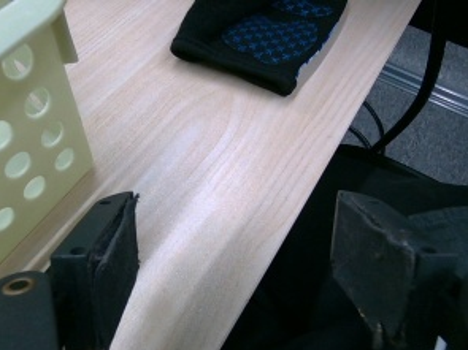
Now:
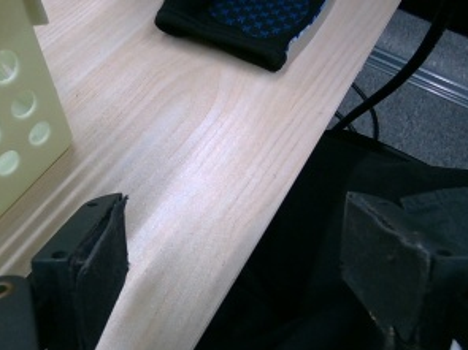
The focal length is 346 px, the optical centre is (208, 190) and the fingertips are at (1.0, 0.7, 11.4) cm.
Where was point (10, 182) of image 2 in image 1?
[36, 205]
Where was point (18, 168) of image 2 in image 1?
[44, 192]
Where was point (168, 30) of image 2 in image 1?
[182, 56]
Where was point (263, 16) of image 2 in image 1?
[273, 43]
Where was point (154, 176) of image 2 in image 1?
[170, 198]
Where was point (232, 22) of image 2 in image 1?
[244, 49]
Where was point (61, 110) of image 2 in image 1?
[84, 136]
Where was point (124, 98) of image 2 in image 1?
[141, 122]
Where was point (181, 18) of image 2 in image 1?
[196, 45]
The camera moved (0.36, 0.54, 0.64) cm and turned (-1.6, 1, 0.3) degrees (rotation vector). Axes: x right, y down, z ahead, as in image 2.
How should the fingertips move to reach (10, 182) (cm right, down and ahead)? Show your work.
Same point in image 1: (36, 205)
Lens distortion: small
Without the rotation = (36, 205) rotated by (1.6, -1, -0.3) degrees = (29, 196)
Parallax in x = 29 - 10 = 19 px
Pixels from centre = 29 - 208 = -179 px
Depth = (focal length * move right - pixels from centre * move ahead) / parallax = (346 * 0.36 - (-179) * 0.64) / 19 = (124.56 - (-114.56)) / 19 = 239.12 / 19 = 12.6 cm
Right of the camera = (x - centre x) * depth / focal length = (10 - 208) * 12.6 / 346 = -7.2 cm
Down from the camera = (y - centre y) * depth / focal length = (182 - 190) * 12.6 / 346 = -0.3 cm
Offset = (right, down, depth) - fingertips = (-7.2, -0.3, 12.6) - (1.0, 0.7, 11.4) = (-8.2, -1.0, 1.2) cm
Is that point where the fingertips would close? no
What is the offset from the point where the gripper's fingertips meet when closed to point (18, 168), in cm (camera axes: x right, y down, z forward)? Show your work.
Same point in image 1: (44, 192)
Lens distortion: small
Without the rotation = (44, 192) rotated by (1.6, -1, -0.3) degrees = (36, 183)
Parallax in x = 36 - 18 = 18 px
Pixels from centre = 36 - 208 = -172 px
Depth = (focal length * move right - pixels from centre * move ahead) / parallax = (346 * 0.36 - (-172) * 0.64) / 18 = (124.56 - (-110.08)) / 18 = 234.64 / 18 = 13.0 cm
Right of the camera = (x - centre x) * depth / focal length = (18 - 208) * 13.0 / 346 = -7.1 cm
Down from the camera = (y - centre y) * depth / focal length = (168 - 190) * 13.0 / 346 = -0.8 cm
Offset = (right, down, depth) - fingertips = (-7.1, -0.8, 13.0) - (1.0, 0.7, 11.4) = (-8.1, -1.5, 1.6) cm
Is that point where the fingertips would close? no
